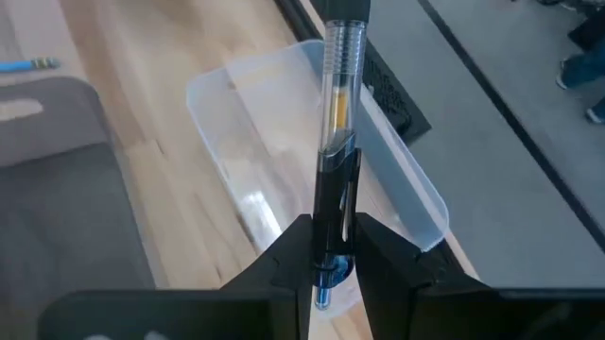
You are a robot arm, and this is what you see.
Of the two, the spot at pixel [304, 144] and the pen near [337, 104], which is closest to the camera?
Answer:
the pen near [337, 104]
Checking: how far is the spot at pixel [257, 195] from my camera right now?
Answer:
29.6 cm
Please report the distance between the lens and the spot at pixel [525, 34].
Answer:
188.4 cm
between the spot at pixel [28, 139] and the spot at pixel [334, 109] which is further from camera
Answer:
the spot at pixel [28, 139]
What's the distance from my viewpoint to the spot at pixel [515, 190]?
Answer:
139.8 cm
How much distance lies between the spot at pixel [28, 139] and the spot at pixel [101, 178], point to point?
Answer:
5.9 cm
